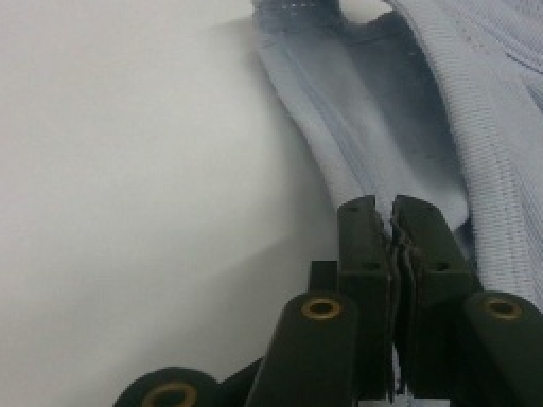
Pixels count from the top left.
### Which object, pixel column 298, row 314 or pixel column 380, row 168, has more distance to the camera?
Pixel column 380, row 168 sits farther back.

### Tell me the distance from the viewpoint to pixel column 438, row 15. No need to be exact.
Pixel column 438, row 15 sits about 13 cm away.

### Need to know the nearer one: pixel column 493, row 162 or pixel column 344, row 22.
Going with pixel column 493, row 162.

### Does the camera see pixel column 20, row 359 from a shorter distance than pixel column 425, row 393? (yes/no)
no

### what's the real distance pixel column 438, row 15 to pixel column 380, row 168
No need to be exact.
About 5 cm, straight-line.

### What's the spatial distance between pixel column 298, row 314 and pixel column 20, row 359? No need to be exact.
~9 cm

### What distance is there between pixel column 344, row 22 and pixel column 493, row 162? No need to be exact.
Roughly 9 cm.

